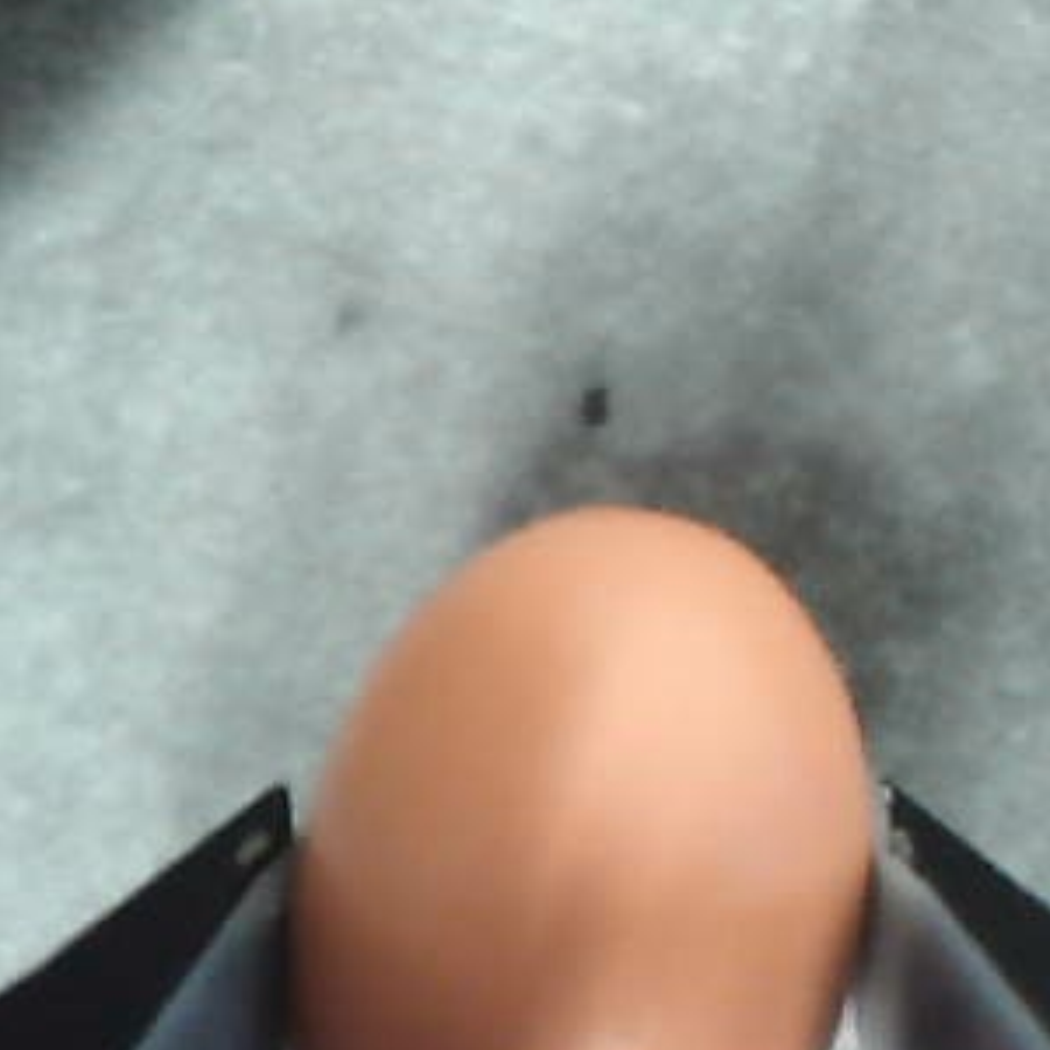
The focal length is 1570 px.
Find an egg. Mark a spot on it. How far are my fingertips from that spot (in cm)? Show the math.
Where the fingertips would meet: pixel (575, 827), depth: about 13.4 cm
Egg: pixel (586, 862), depth: about 9.9 cm
Ahead = object depth - fingertip depth = 9.9 - 13.4 = -3.5 cm
Right of the fingertips: about 0.1 cm
Down from the fingertips: about -0.5 cm
Distance = sqrt(ahead^2 + right^2 + down^2) = sqrt((-3.5)^2 + 0.1^2 + (-0.5)^2) = 3.5 cm
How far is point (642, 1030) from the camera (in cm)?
9.7
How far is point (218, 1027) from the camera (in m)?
0.10
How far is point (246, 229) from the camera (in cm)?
14.6
